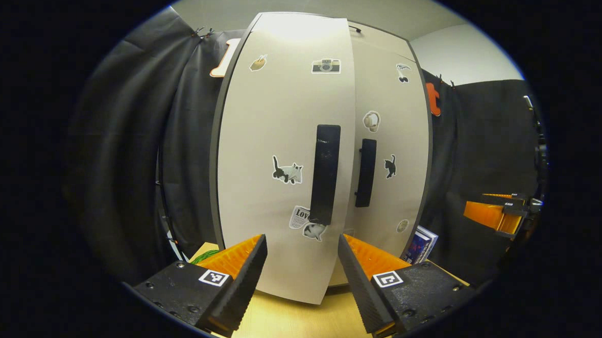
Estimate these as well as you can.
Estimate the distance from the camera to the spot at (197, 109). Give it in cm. From where the picture was taken, the spot at (197, 109) is about 57.8 cm away.
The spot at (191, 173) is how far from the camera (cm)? The distance between the lens and the spot at (191, 173) is 60.3 cm.
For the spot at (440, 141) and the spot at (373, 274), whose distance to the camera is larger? In this photo, of the spot at (440, 141) and the spot at (373, 274), the more distant one is the spot at (440, 141).
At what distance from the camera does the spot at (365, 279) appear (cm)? The spot at (365, 279) has a depth from the camera of 6.7 cm.
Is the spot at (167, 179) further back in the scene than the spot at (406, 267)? yep
